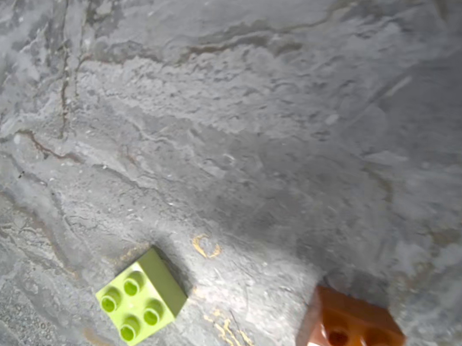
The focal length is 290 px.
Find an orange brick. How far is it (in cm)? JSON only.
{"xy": [351, 338], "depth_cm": 11.0}
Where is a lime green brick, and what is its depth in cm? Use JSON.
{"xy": [141, 299], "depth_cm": 13.7}
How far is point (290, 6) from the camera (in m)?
0.118
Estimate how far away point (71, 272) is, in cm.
16.9
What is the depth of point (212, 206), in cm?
14.0
